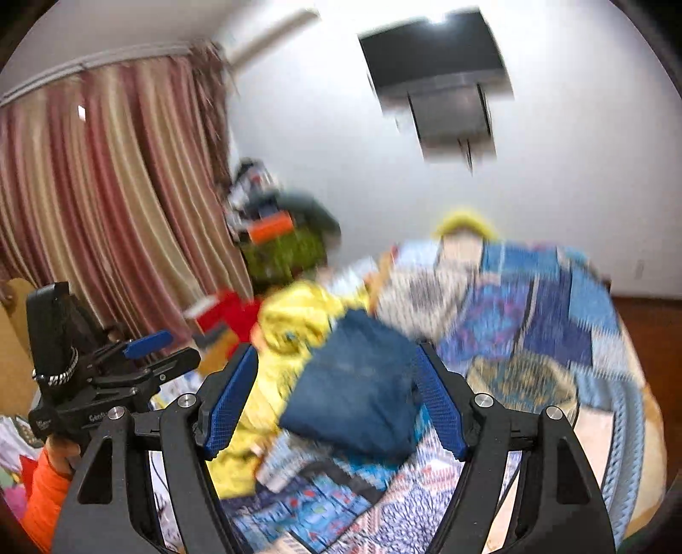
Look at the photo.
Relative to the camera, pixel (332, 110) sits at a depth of 142.0cm.
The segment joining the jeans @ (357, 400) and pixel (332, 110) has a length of 164.5cm.
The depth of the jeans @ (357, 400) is 38.9cm.
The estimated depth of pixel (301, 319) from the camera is 62.8cm.
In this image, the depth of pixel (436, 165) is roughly 129.1cm.
